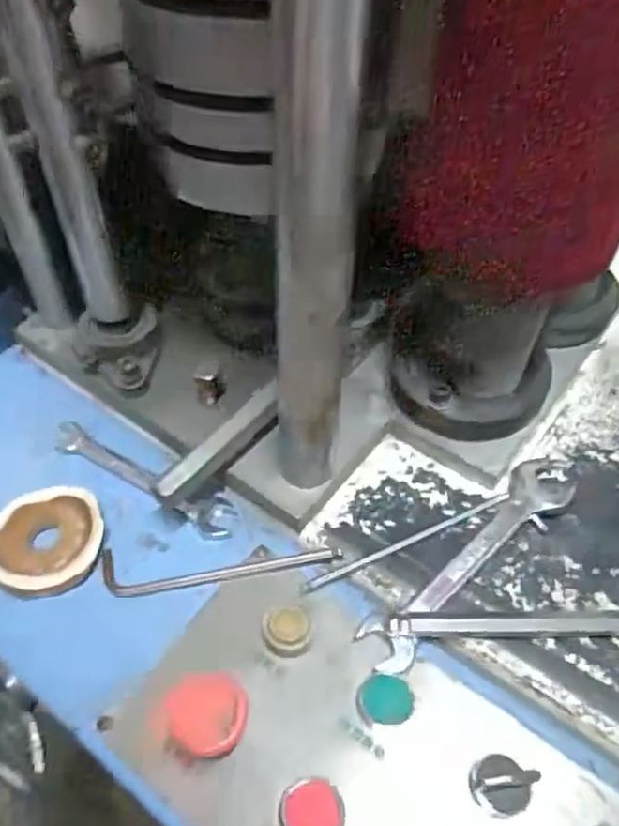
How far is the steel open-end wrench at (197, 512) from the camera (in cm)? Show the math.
Edge pixels: (59, 425), (232, 528)
Actual size across the line of sight ≈ 13.4 cm
Size in the image = √((232 - 59)² + (528 - 425)²) = 201 px
Focal length ≈ 640 px
Depth = focal length · actual size / size in the image = 640 · 13.4 / 201 = 42.7 cm
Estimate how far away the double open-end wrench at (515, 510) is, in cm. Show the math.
Edge pixels: (567, 470), (374, 669)
Actual size across the line of sight ≈ 16.6 cm
Size in the image = √((567 - 374)² + (669 - 470)²) = 277 px
Depth = focal length · actual size / size in the image = 640 · 16.6 / 277 = 38.4 cm
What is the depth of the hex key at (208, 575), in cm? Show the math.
Edge pixels: (100, 557), (341, 557)
Actual size across the line of sight ≈ 14.6 cm
Size in the image = 341 - 100 = 241 px
Depth = focal length · actual size / size in the image = 640 · 14.6 / 241 = 38.8 cm
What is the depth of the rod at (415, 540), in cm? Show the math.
Edge pixels: (303, 590), (507, 495)
Actual size across the line of sight ≈ 13.8 cm
Size in the image = √((507 - 303)² + (590 - 495)²) = 225 px
Depth = focal length · actual size / size in the image = 640 · 13.8 / 225 = 39.3 cm
